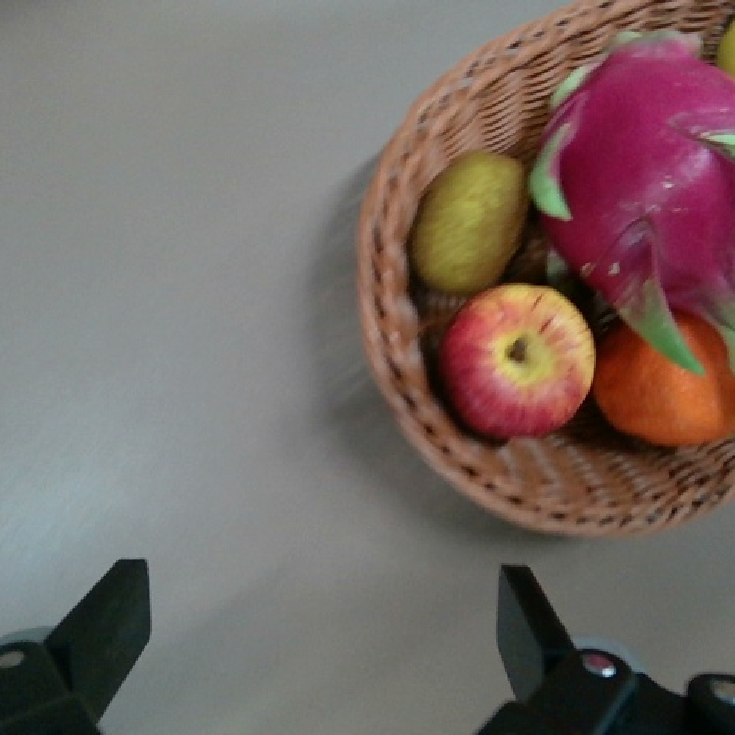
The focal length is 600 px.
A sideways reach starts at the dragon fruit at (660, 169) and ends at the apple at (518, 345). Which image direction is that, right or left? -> Left
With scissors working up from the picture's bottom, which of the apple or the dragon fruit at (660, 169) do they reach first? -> The apple
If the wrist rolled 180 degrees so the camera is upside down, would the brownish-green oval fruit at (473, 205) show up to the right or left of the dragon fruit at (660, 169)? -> Right
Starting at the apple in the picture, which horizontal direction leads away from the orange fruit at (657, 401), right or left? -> Left
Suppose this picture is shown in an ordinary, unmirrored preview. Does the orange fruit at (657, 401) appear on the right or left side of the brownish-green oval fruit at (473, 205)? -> Right
